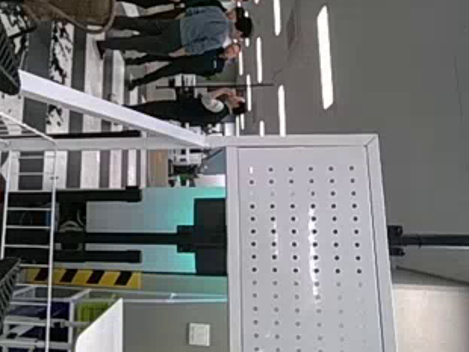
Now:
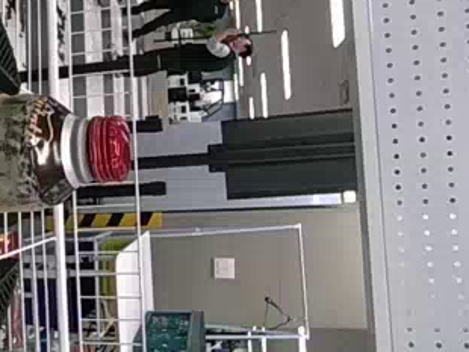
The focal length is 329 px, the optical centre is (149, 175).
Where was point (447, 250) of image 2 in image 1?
out of view
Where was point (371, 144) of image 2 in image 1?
[236, 338]
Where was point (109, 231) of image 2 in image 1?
[88, 289]
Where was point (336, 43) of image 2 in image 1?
[326, 104]
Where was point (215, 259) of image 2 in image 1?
[191, 324]
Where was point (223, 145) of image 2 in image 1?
[191, 227]
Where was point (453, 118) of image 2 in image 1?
[301, 323]
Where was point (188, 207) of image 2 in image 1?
[167, 269]
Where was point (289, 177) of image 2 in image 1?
hidden
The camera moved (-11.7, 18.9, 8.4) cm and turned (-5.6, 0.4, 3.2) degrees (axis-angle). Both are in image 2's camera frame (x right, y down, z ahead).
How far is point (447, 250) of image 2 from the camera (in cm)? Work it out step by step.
Same point in image 1: out of view, so can't triangulate
Depth ≈ 32.7 cm
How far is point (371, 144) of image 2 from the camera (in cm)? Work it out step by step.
Same point in image 1: (236, 338)
Lens distortion: small
Without the rotation = (236, 338) rotated by (5.6, -0.4, -3.2) degrees = (238, 295)
Parallax in y = 295 - 144 = 151 px
Pixels from centre = 295 - 175 = 120 px
Depth = (focal length * move down - pixels from centre * move ahead) / parallax = (329 * 18.9 - 120 * 8.4) / 151 = (6218.1 - 1008) / 151 = 5210.1 / 151 = 34.5 cm
